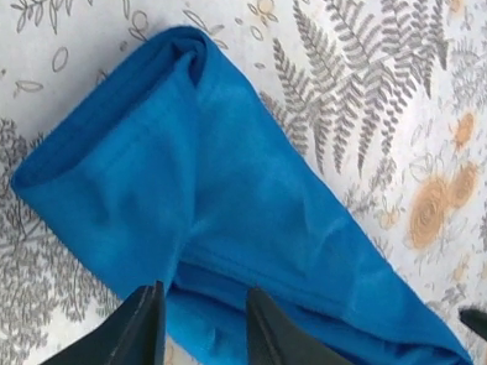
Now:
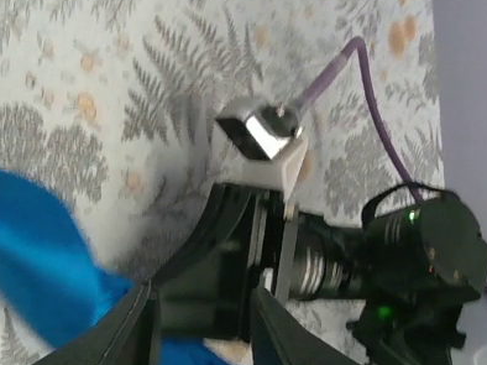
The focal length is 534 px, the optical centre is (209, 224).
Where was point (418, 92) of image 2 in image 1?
out of view
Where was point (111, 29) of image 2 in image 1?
out of view
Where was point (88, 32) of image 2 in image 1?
out of view
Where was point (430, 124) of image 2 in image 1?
out of view
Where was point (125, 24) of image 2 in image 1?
out of view
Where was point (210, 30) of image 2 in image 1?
out of view
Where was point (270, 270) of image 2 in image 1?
out of view
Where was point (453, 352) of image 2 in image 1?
out of view
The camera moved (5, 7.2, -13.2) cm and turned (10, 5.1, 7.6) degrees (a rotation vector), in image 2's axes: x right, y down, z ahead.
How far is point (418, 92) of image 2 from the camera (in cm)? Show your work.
Same point in image 1: out of view, so can't triangulate
Estimated depth ~ 66.2 cm
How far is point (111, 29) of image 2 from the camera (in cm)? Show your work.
Same point in image 1: out of view, so can't triangulate
Estimated depth ~ 33.8 cm
